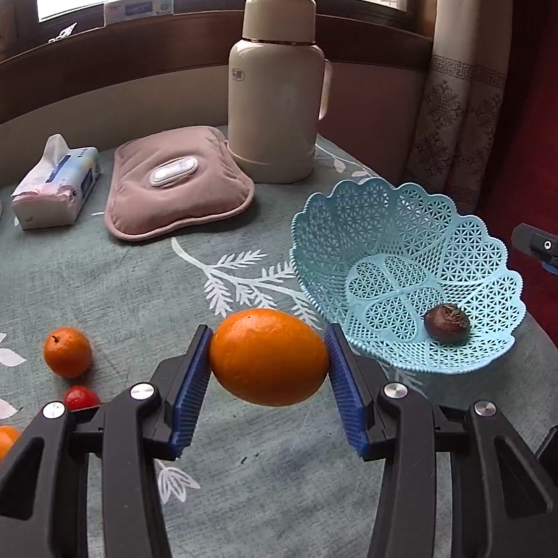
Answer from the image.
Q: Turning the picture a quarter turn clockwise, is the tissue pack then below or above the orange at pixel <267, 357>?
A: Above.
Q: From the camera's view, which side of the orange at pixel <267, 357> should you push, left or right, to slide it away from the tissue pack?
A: Left.
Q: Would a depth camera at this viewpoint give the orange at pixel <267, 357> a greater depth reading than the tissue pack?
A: No.
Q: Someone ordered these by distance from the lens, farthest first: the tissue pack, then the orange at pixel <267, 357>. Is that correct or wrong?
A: Correct.
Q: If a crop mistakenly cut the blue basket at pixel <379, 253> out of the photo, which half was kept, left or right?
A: Left.
